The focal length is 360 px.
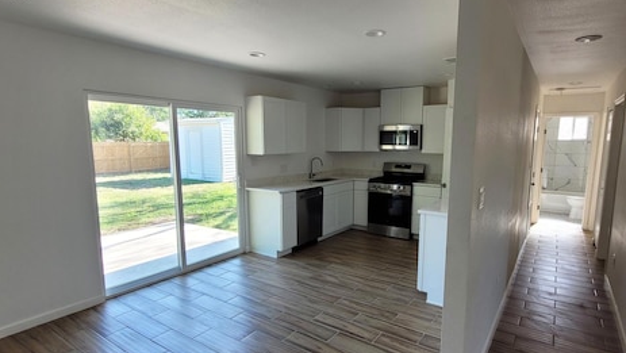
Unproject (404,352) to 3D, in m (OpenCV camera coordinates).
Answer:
(0.69, 1.31, 2.54)

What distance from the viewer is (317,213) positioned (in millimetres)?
5381

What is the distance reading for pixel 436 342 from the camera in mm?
2644

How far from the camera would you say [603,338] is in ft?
8.45

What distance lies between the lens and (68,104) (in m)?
3.32

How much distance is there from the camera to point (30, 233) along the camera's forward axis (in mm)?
3140

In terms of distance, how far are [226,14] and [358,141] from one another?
3.97 meters

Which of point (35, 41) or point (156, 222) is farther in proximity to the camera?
point (156, 222)

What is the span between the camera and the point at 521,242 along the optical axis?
457cm

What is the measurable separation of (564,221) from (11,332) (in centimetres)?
817

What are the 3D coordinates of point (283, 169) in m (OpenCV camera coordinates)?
(-0.44, -0.09, 5.65)

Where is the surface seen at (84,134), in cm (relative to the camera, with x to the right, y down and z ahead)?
(-204, -37, 344)

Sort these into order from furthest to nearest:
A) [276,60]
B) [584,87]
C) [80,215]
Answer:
1. [584,87]
2. [276,60]
3. [80,215]

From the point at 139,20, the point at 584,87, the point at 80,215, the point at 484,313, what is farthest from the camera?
the point at 584,87

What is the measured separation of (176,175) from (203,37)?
166 cm

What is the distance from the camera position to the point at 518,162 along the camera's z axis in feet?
11.3

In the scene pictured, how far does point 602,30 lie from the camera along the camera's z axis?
2612 mm

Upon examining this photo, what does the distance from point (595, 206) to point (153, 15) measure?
6686 millimetres

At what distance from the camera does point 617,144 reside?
395 centimetres

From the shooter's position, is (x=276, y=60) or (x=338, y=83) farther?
(x=338, y=83)

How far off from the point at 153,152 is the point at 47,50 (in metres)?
1.25

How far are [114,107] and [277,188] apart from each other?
6.94ft

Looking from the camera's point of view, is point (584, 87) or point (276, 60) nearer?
point (276, 60)
